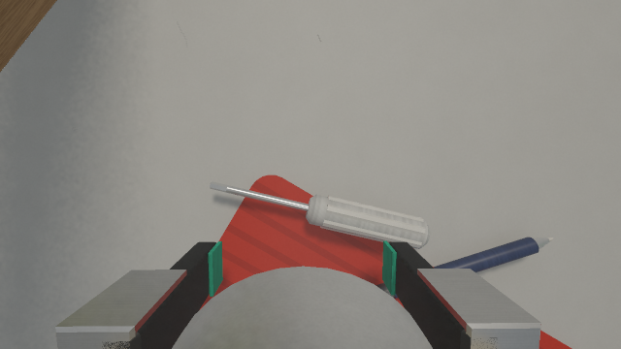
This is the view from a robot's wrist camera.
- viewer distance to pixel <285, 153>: 18.9 cm.
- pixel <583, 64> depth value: 19.6 cm.
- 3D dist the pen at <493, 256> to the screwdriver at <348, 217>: 9.8 cm.
